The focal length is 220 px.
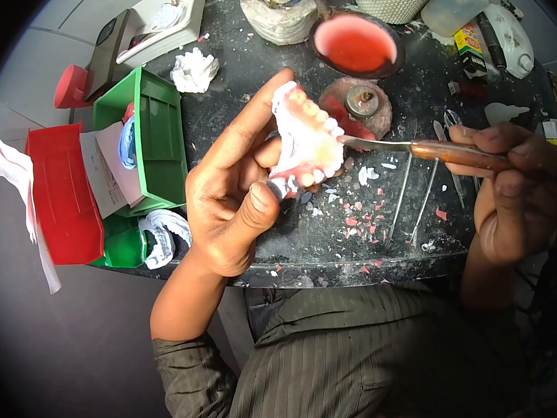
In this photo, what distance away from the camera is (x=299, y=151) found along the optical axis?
0.446 ft

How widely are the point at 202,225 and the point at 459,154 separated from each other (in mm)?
162

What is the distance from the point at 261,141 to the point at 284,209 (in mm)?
109

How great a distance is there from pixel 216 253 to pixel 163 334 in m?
0.237

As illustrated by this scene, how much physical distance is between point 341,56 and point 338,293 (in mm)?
295

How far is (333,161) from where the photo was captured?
5.22 inches

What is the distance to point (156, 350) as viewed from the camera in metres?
0.238

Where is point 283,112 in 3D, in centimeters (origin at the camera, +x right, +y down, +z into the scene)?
(0.2, -5.8, 12.0)

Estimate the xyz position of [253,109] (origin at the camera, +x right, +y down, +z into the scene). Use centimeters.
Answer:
(-1.5, -5.7, 11.4)

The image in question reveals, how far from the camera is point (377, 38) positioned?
4.50 inches

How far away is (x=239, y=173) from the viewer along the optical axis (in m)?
0.155

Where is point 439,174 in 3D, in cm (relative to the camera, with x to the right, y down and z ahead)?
(20.4, -4.7, 21.5)

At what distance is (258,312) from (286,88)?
40.3cm

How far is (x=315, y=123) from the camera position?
0.405 feet

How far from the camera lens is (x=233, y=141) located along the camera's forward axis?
12.1 centimetres

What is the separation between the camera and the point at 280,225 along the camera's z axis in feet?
0.841

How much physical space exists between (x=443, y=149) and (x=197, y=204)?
150 millimetres

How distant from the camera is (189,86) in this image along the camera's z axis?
0.228 meters
